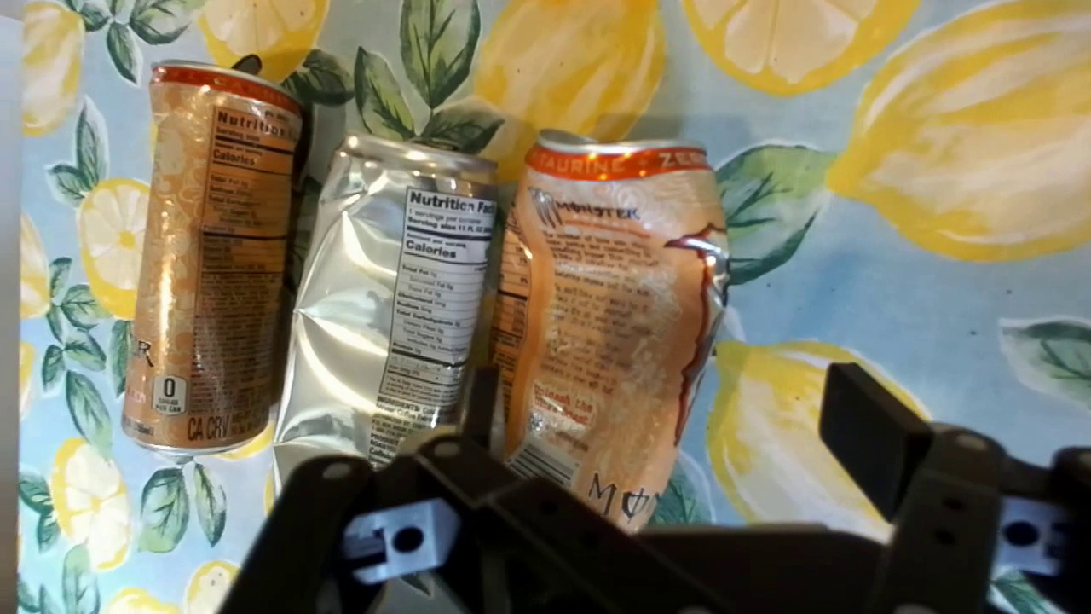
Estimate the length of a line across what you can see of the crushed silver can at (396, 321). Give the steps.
True size: about 6.5 cm
Edges: (295, 304), (476, 335)
Apparent size = sqrt((476 - 295)^2 + (335 - 304)^2) = 184 px
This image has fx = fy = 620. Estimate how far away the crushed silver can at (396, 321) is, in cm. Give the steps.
Distance from the camera = focal length * true size / apparent size = 620 * 6.5 / 184 = 21.9 cm
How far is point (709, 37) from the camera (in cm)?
20.9
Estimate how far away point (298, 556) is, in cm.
8.8
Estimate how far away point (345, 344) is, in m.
0.222
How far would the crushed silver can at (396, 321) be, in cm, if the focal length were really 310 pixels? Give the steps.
Distance from the camera = focal length * true size / apparent size = 310 * 6.5 / 184 = 11.0 cm
